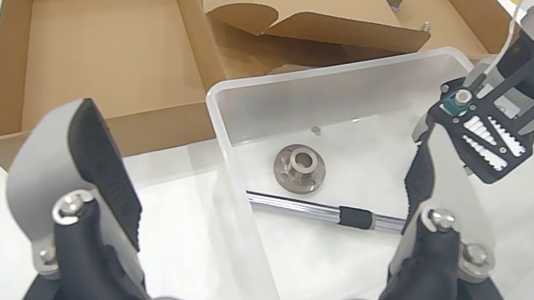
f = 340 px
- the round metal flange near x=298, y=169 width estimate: 6 cm
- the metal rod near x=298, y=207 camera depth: 34 cm
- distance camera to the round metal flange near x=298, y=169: 35 cm
